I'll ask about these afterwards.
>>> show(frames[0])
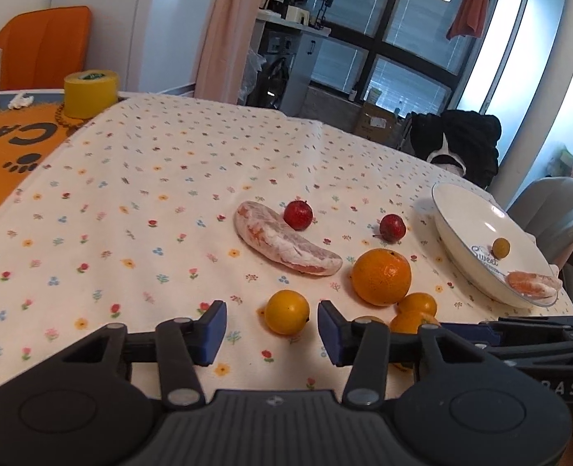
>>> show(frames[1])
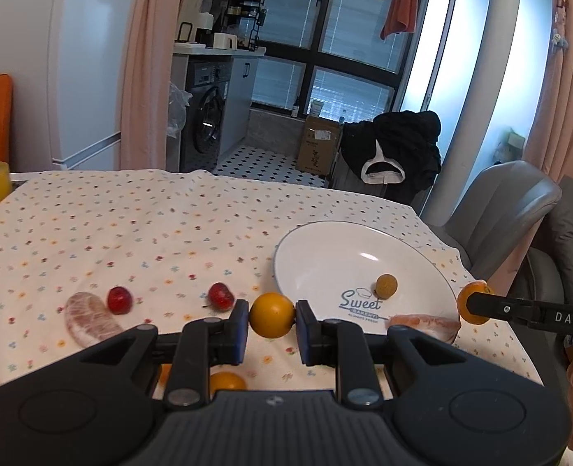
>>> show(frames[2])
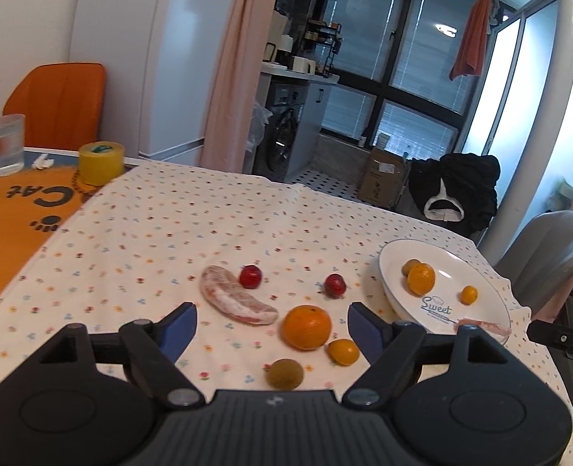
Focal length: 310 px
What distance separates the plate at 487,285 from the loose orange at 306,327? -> Roughly 309 mm.
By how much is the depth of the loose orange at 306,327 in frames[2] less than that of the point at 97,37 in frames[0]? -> 409 mm.
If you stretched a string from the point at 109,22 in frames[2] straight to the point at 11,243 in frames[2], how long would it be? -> Roughly 928 mm.
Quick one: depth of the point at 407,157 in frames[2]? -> Roughly 2687 mm.
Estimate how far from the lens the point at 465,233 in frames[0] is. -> Roughly 339 mm.
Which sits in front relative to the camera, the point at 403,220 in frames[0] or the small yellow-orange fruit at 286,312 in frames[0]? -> The small yellow-orange fruit at 286,312 in frames[0].
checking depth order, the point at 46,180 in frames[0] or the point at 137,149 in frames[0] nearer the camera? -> The point at 46,180 in frames[0].
